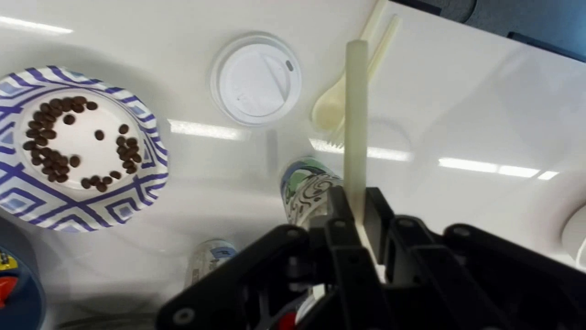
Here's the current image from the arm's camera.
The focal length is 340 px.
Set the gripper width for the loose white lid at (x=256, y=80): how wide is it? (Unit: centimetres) Around 8.9 centimetres across.
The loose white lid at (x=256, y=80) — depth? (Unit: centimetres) 31.7 centimetres or so.
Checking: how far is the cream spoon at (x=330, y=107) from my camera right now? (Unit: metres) Approximately 0.361 metres.
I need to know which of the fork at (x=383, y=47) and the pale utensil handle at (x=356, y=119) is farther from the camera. The fork is the more distant one.
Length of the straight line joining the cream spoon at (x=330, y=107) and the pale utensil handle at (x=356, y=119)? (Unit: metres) It comes to 0.207 metres.
